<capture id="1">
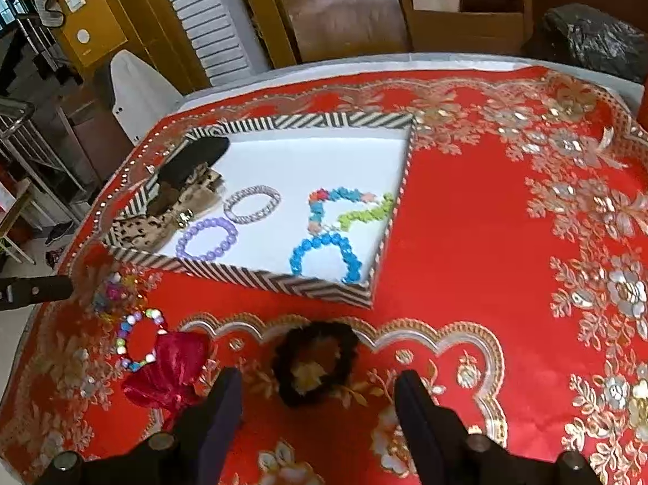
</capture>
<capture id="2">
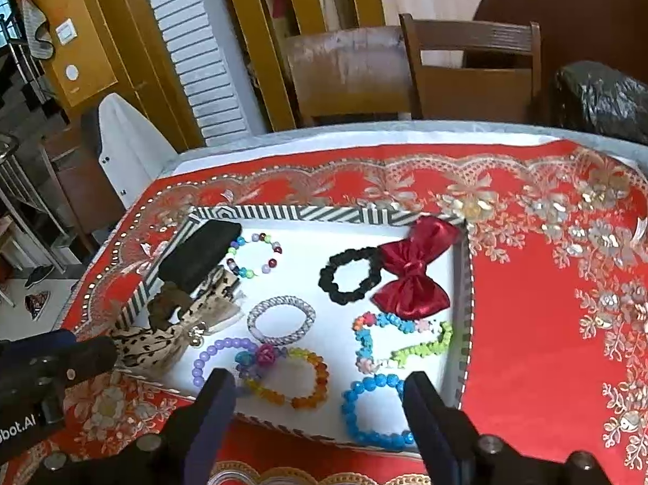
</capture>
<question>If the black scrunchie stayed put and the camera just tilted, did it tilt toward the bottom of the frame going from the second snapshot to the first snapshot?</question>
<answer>No.</answer>
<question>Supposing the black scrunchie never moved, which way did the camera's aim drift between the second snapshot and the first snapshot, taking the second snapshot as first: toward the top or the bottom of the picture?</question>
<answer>The top.</answer>
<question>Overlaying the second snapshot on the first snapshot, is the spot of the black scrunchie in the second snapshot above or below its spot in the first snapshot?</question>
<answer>Above.</answer>
